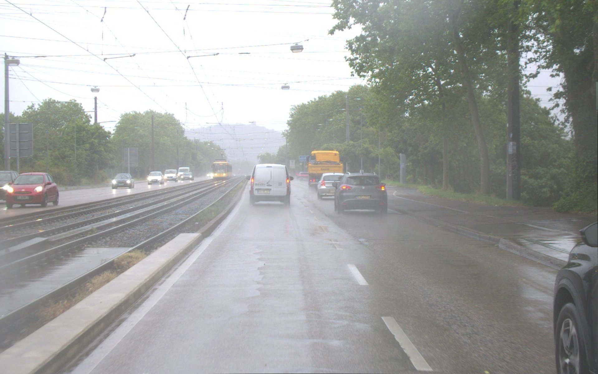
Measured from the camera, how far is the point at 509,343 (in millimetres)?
9496

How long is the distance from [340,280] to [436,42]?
2866cm

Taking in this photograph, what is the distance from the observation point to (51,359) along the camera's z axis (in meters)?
8.06

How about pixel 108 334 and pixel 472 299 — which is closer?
pixel 108 334

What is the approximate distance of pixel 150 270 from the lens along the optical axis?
1481cm

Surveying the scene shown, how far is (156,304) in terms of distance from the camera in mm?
12140

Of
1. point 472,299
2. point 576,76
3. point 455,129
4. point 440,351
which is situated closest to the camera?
point 440,351

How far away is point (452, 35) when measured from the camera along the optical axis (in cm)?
4654

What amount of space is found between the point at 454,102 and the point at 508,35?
7.70m

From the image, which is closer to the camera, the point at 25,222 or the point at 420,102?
the point at 25,222

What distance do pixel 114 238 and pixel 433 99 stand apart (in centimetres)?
3341

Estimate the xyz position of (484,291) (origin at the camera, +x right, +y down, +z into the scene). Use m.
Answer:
(2.37, 1.36, 13.52)

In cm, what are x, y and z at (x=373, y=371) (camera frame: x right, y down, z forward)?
(59, 144, 818)

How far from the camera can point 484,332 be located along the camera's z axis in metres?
10.4

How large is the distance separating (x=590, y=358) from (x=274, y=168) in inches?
1508

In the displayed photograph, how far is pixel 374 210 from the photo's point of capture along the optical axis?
119ft

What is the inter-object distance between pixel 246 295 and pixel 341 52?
26.5 metres

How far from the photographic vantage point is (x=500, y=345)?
30.8 feet

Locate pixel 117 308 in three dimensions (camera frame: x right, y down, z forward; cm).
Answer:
(-182, 126, 1083)

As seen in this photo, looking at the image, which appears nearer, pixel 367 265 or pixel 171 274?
pixel 171 274

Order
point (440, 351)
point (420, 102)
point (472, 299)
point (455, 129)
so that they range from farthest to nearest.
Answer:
point (420, 102)
point (455, 129)
point (472, 299)
point (440, 351)

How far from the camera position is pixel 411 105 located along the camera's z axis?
175 feet

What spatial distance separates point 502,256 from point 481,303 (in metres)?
6.89
